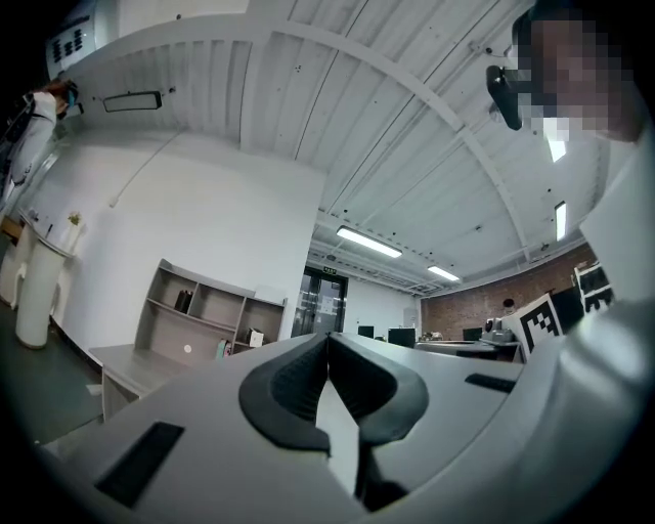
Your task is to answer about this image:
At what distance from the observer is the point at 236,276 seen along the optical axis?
993mm

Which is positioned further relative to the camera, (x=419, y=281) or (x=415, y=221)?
(x=419, y=281)

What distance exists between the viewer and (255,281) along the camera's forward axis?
1.03 meters

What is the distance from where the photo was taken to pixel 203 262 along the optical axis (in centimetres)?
91.9

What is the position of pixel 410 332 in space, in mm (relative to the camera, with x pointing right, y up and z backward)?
(1355, -1166, -2187)

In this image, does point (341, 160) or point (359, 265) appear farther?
point (359, 265)

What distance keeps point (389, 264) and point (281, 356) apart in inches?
155.89

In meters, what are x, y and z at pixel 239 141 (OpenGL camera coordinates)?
(-1.027, 1.402, -1.416)

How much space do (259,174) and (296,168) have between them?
44.5cm

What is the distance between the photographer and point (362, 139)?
53.52 inches

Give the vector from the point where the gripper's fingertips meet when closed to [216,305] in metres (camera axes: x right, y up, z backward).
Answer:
(-0.735, -0.246, -0.759)

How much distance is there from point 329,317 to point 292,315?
10.610 ft

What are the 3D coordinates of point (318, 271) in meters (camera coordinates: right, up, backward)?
(-0.236, -0.332, -4.397)

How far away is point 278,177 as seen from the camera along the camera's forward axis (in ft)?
4.75

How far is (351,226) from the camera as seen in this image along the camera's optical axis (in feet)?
8.70

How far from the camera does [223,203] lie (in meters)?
1.12

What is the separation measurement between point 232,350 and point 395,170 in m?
2.27

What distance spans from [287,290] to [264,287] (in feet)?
0.54

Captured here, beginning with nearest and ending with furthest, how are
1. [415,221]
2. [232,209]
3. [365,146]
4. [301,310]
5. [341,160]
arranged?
1. [232,209]
2. [365,146]
3. [341,160]
4. [415,221]
5. [301,310]

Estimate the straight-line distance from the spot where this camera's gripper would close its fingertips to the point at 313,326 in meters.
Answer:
4.09

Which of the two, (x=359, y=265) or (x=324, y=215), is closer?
(x=324, y=215)

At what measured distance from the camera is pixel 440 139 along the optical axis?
1.14 meters

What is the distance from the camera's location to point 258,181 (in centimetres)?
133.0

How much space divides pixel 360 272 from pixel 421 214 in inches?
98.87

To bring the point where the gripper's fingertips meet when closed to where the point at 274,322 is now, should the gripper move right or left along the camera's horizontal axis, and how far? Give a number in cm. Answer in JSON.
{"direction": "left", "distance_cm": 36.7}

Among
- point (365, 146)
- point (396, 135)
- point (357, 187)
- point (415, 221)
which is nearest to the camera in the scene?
point (396, 135)

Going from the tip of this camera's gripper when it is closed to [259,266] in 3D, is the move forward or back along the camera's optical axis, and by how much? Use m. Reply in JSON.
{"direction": "forward", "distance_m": 0.974}
